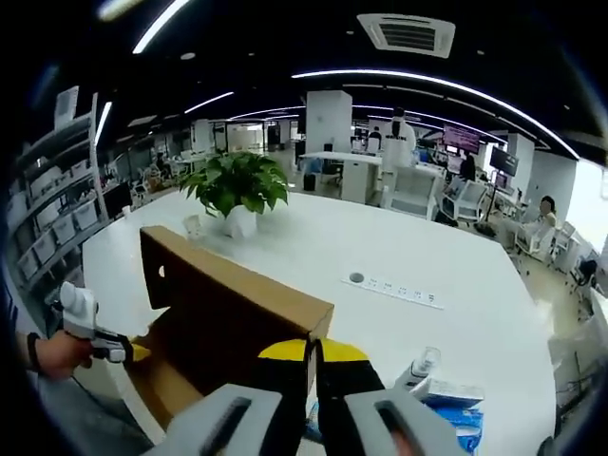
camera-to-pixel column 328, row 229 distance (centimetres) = 76.8
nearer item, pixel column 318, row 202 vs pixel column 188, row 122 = pixel column 318, row 202
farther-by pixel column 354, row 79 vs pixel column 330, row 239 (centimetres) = 291.1
